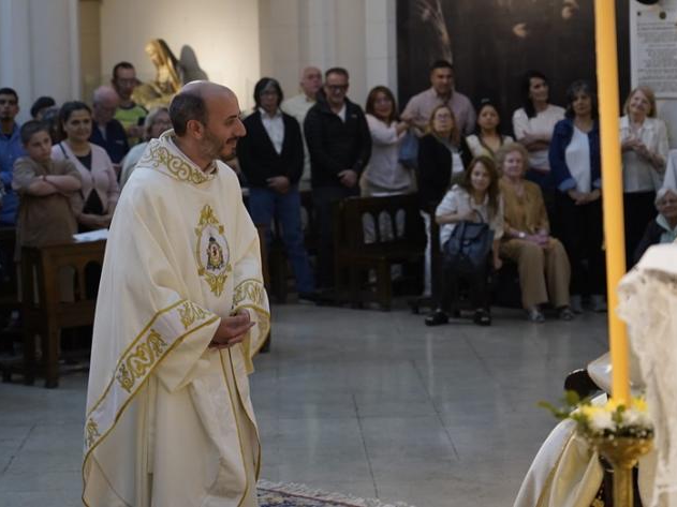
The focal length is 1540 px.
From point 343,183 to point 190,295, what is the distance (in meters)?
8.01

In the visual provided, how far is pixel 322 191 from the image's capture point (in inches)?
526

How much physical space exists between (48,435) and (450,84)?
6.83 metres

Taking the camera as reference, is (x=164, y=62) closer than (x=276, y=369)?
No

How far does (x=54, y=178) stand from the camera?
996 cm

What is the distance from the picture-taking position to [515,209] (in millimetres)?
11878

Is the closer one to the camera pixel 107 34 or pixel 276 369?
pixel 276 369

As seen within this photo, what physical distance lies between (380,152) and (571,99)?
2014 millimetres

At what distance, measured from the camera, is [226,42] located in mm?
17069

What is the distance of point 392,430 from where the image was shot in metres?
7.86

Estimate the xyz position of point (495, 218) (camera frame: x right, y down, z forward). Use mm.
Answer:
(1185, -268, 11670)

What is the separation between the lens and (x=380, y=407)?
846cm

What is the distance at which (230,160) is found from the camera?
13337 millimetres

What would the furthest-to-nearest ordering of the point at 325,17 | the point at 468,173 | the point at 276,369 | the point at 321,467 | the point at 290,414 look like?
the point at 325,17
the point at 468,173
the point at 276,369
the point at 290,414
the point at 321,467

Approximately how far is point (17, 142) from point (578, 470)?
7.93 m

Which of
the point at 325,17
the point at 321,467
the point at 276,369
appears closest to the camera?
the point at 321,467

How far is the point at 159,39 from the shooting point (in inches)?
667

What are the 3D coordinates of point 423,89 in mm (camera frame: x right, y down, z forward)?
(870, -1684, 15839)

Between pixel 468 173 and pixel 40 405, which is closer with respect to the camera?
pixel 40 405

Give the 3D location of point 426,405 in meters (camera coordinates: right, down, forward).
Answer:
(0.48, 0.84, 8.49)

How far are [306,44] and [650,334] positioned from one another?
14.0m

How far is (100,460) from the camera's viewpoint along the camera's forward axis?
530cm

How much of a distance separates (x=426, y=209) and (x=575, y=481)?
797 cm
